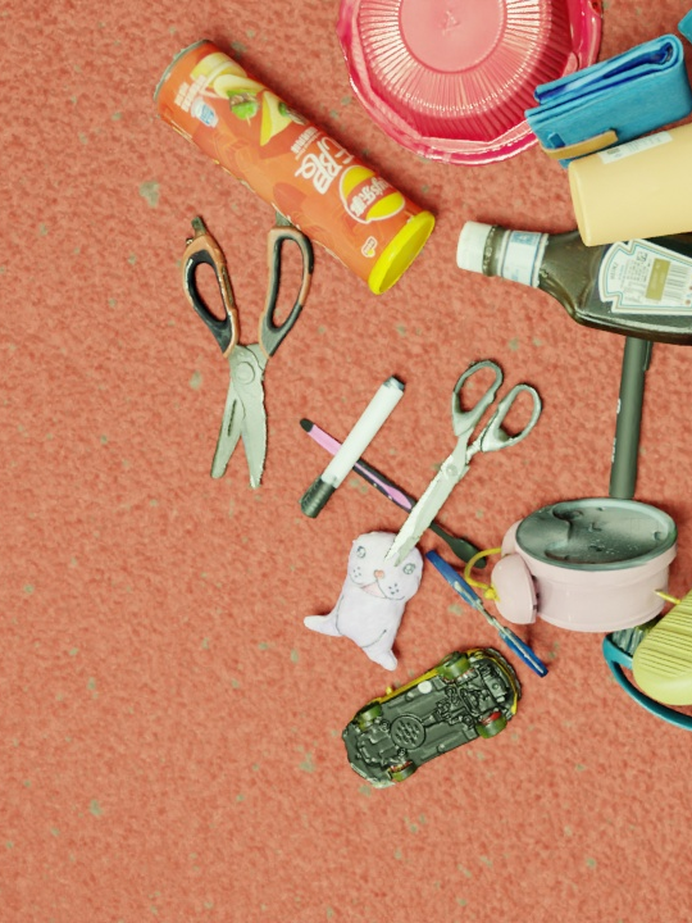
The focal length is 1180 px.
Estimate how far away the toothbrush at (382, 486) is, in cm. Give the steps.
Edges: (300, 420), (472, 556)
Physical size across the view ≈ 17.4 cm
Apparent size = √((472 - 300)² + (556 - 420)²) = 219 px
Depth = focal length × physical size / apparent size = 1180 × 17.4 / 219 = 93.8 cm
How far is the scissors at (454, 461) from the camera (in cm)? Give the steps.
Edges: (542, 399), (385, 562)
Physical size across the view ≈ 17.3 cm
Apparent size = √((542 - 385)² + (562 - 399)²) = 226 px
Depth = focal length × physical size / apparent size = 1180 × 17.3 / 226 = 90.3 cm
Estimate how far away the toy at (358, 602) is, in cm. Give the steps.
Edges: (393, 533), (337, 636)
Physical size across the view ≈ 9.4 cm
Apparent size = √((393 - 337)² + (636 - 533)²) = 117 px
Depth = focal length × physical size / apparent size = 1180 × 9.4 / 117 = 94.8 cm
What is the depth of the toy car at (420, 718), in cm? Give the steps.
Edges: (347, 757), (516, 673)
Physical size across the view ≈ 15.3 cm
Apparent size = √((516 - 347)² + (757 - 673)²) = 189 px
Depth = focal length × physical size / apparent size = 1180 × 15.3 / 189 = 95.5 cm
